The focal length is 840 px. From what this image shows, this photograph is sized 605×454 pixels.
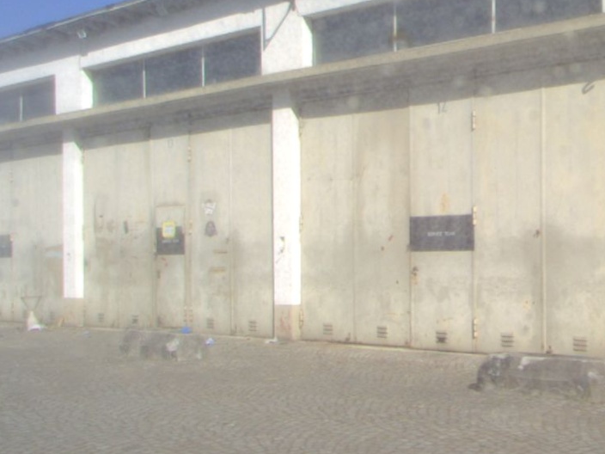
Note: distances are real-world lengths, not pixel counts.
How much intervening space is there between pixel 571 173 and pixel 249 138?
6.03 m

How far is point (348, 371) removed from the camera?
10174 millimetres

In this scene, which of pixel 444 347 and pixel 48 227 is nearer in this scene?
pixel 444 347

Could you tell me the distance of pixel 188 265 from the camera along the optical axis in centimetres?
1548

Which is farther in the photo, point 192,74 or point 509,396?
point 192,74

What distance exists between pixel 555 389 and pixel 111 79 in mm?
12243

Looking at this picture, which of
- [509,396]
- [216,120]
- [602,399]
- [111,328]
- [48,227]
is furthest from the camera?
[48,227]

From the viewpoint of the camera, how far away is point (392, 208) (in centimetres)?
1207

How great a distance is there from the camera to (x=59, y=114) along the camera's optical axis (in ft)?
58.0

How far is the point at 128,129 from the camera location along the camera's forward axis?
16.7 meters

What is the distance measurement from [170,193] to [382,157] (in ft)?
16.3

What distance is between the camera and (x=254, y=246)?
46.6ft

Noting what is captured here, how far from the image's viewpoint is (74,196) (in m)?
17.8

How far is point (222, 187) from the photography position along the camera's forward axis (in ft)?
48.7

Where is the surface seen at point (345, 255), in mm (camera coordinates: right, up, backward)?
(675, -415, -12731)

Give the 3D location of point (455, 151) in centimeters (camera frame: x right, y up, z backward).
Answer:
(205, 98, -1127)

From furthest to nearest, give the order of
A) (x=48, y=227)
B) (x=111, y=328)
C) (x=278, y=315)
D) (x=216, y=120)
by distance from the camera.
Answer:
(x=48, y=227) → (x=111, y=328) → (x=216, y=120) → (x=278, y=315)

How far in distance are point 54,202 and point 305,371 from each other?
970cm

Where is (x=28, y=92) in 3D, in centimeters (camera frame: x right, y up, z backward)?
(-554, 269, -1957)

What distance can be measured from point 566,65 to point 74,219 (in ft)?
36.0

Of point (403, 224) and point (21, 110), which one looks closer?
point (403, 224)

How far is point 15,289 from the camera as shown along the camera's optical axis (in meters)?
19.7

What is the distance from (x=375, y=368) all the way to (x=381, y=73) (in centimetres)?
414
